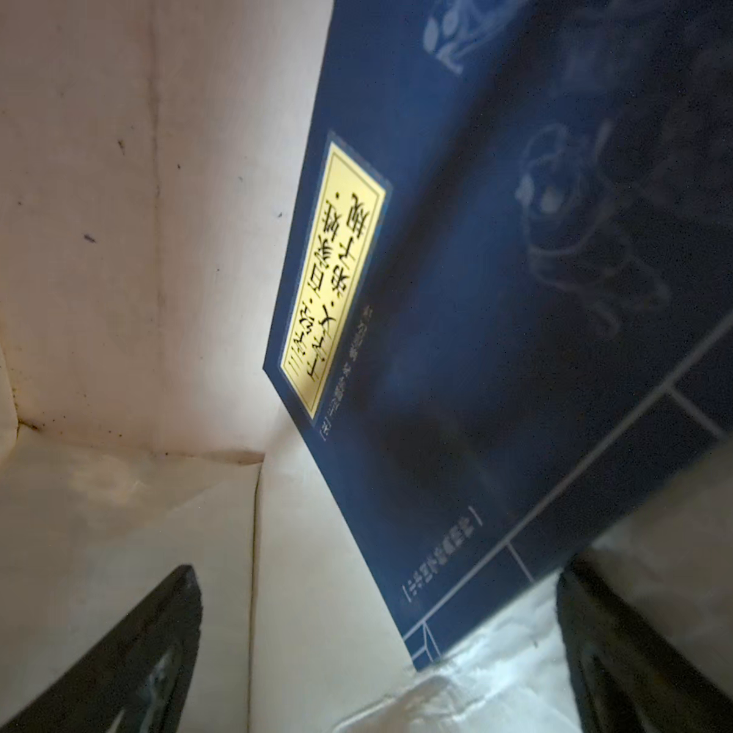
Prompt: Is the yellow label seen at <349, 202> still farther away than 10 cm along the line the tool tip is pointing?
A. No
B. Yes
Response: A. No

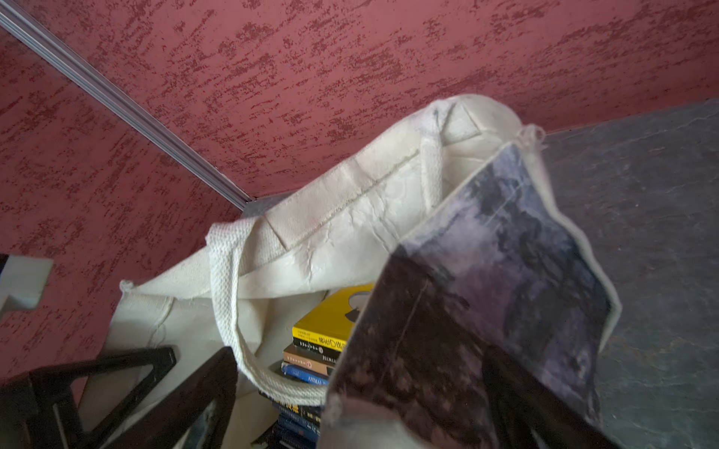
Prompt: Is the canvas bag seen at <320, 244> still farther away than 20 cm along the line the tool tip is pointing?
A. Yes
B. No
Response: B. No

